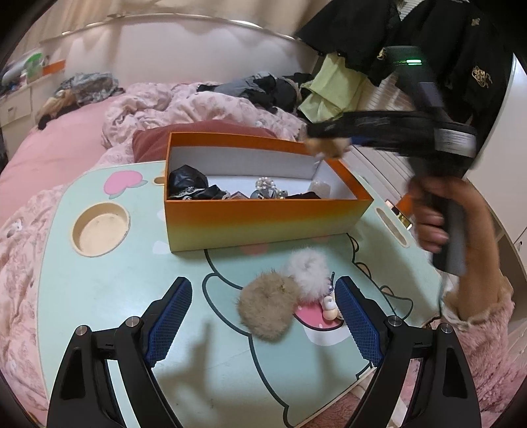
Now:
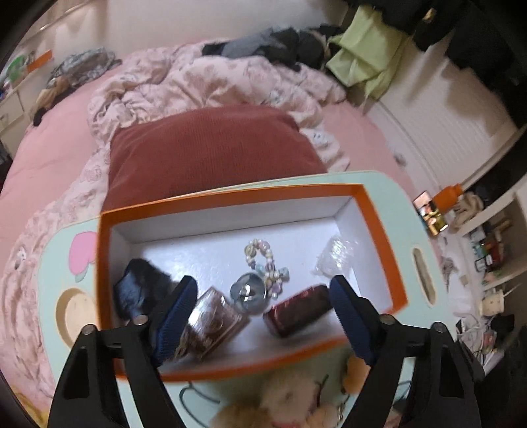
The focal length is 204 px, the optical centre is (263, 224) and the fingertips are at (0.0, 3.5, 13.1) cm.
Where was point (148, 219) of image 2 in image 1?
[193, 147]
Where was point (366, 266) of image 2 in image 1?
[338, 192]
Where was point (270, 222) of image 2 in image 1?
[270, 172]
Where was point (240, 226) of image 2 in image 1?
[251, 170]
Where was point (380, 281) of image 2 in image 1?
[350, 195]
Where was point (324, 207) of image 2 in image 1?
[305, 168]
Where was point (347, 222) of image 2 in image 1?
[321, 176]
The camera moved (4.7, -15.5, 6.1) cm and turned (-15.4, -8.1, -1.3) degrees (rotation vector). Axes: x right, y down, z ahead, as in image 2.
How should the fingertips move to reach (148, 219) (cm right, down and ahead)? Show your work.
Same point in image 1: (193, 147)
Lens distortion: too large to triangulate
Depth ≈ 14.9 cm
Right of the camera ≈ -9.5 cm
Down from the camera ≈ -0.4 cm
Offset = (right, down, depth) - fingertips = (-9.5, -0.4, 14.9) - (0.0, 3.5, 13.1) = (-9.5, -3.9, 1.8) cm
If I closed now, would that point be between the fingertips? no
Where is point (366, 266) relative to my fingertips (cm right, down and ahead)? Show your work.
Same point in image 1: (338, 192)
Lens distortion: significant, but it mostly cancels in the depth
With the camera's turn undone = (338, 192) rotated by (15.4, 8.1, 1.3) degrees = (383, 130)
Shift in y = 130 - 266 = -136 px
Pixels from centre = 130 - 224 = -94 px
Depth = (focal length · move down - pixels from centre · move ahead) / shift = (204 · (-15.5) - (-94) · 6.1) / (-136) = (-3162 - (-573.4)) / (-136) = -2588.6 / (-136) = 19.0 cm
Right of the camera ≈ 10.8 cm
Down from the camera ≈ 4.5 cm
Offset = (right, down, depth) - fingertips = (10.8, 4.5, 19.0) - (0.0, 3.5, 13.1) = (10.8, 1.0, 5.9) cm
If I closed now, would that point be between the fingertips? no
